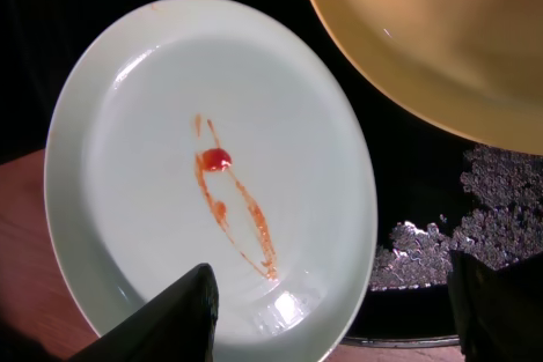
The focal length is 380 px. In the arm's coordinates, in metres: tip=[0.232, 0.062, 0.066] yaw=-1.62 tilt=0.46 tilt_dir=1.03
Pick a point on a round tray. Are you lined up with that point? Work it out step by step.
Round tray: at (409, 182)
Spot straight below the gripper: (379, 220)
Offset right in the picture ≈ 0.005 m
Offset up in the picture ≈ 0.008 m
Picture right, in the arm's axes = (cos(yaw), sin(yaw)) = (cos(-1.62), sin(-1.62)) = (-0.049, -0.999)
Picture up, in the arm's axes = (-sin(yaw), cos(yaw)) = (0.999, -0.049)
Move = offset right * picture right + offset up * picture up = 0.005 * (-0.049, -0.999) + 0.008 * (0.999, -0.049) = (0.008, -0.005) m
Goal = tip + move = (0.232, 0.062) + (0.008, -0.005) = (0.240, 0.057) m
Length of the move = sqrt(0.008^2 + (-0.005)^2) = 0.009 m
Lined up (within 0.02 m)? 0.009 < 0.02, so yes
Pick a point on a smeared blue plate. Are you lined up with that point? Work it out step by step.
Smeared blue plate: at (190, 154)
Spot straight below the gripper: (379, 220)
Offset right in the picture ≈ -0.101 m
Offset up in the picture ≈ 0.013 m
Picture right, in the arm's axes = (cos(yaw), sin(yaw)) = (cos(-1.62), sin(-1.62)) = (-0.049, -0.999)
Picture up, in the arm's axes = (-sin(yaw), cos(yaw)) = (0.999, -0.049)
Move = offset right * picture right + offset up * picture up = -0.101 * (-0.049, -0.999) + 0.013 * (0.999, -0.049) = (0.018, 0.100) m
Goal = tip + move = (0.232, 0.062) + (0.018, 0.100) = (0.250, 0.162) m
Length of the move = sqrt(0.018^2 + 0.100^2) = 0.102 m
Lined up (within 0.02 m)? 0.102 >= 0.02, so no
